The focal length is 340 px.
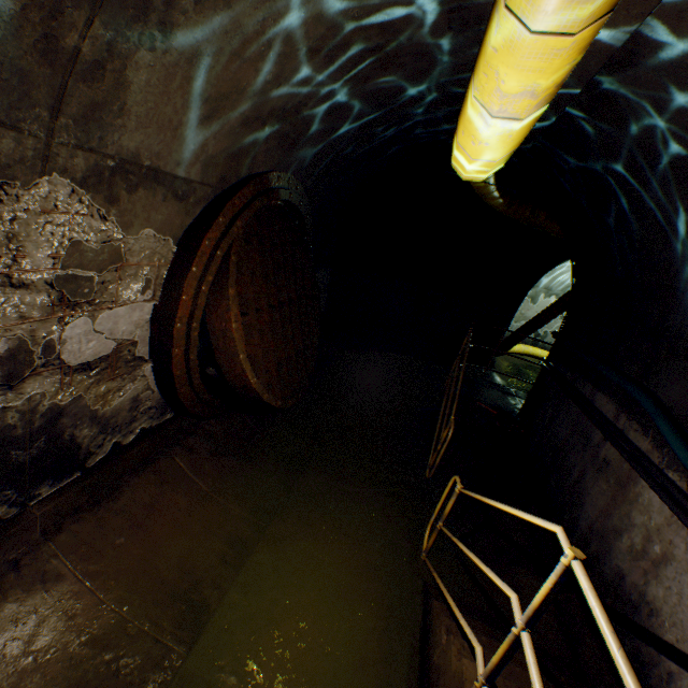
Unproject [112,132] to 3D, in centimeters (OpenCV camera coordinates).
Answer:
(-132, -120, 196)

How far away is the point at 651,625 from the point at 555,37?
150 inches

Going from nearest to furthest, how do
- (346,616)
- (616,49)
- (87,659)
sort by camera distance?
(616,49) < (87,659) < (346,616)

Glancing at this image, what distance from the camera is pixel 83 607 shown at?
8.11ft

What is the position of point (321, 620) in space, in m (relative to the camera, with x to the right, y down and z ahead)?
(-0.20, 2.49, 3.09)

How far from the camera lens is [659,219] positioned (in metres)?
3.24

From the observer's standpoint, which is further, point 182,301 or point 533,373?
point 533,373

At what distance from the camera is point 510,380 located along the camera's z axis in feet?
37.4

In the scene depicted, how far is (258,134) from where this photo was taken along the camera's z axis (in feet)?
9.71

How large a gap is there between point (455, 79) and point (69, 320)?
383cm

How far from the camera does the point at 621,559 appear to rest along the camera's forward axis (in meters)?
3.05

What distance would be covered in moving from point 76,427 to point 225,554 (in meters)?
1.74

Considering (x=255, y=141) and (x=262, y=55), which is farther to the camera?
(x=255, y=141)

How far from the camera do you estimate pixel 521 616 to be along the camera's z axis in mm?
1717

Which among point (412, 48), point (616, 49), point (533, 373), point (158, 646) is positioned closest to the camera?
point (616, 49)

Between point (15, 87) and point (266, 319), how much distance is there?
262cm

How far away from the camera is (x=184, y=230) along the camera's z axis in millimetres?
2928

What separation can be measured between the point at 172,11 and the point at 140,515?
12.0 ft

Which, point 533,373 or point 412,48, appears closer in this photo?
point 412,48

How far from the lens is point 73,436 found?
269cm

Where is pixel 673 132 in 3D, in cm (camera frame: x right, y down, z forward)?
(244, -156, 254)

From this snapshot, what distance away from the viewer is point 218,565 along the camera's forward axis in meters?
3.13

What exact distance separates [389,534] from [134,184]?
172 inches
